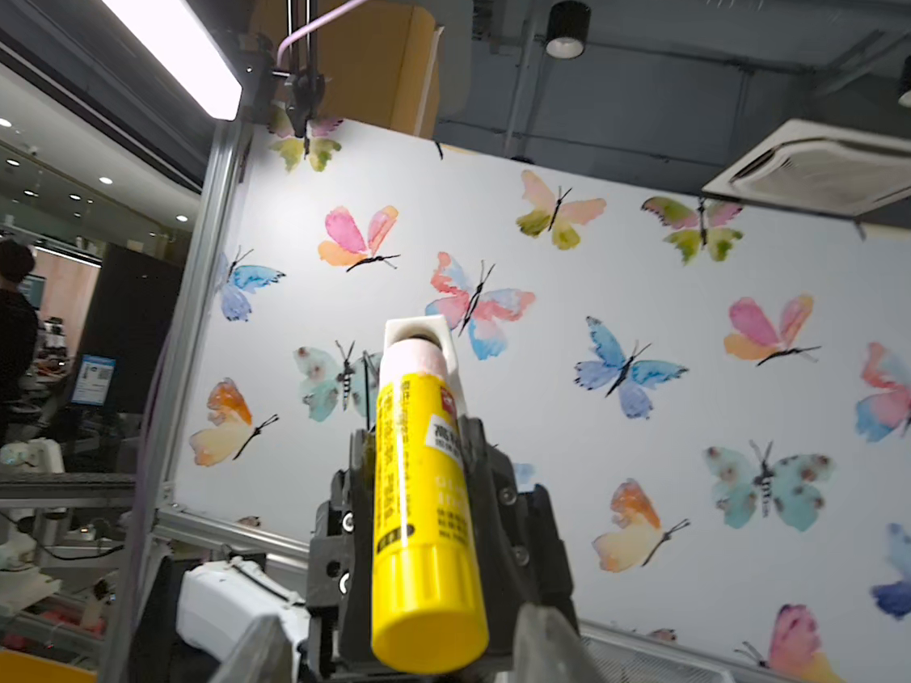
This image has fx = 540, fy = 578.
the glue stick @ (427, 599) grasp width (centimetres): 2.3
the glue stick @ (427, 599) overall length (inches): 3.6
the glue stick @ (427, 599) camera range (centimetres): 11.2
